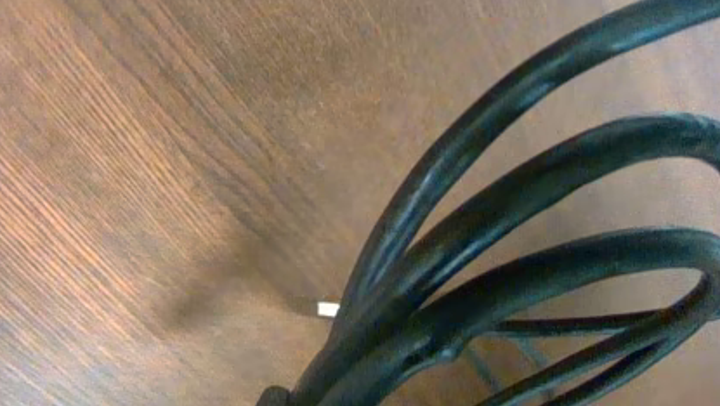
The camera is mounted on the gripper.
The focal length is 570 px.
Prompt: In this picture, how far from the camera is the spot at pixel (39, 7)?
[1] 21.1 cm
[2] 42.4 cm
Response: [1]

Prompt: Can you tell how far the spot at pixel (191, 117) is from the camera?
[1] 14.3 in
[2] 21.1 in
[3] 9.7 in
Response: [3]

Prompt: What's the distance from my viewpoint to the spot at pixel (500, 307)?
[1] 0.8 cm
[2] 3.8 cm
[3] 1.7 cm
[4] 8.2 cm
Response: [4]

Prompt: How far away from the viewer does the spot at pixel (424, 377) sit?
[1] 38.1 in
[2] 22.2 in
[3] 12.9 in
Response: [3]

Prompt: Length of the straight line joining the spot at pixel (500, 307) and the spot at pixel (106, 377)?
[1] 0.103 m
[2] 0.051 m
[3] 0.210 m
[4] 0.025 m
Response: [3]

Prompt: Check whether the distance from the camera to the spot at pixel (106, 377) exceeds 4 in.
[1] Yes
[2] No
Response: [1]

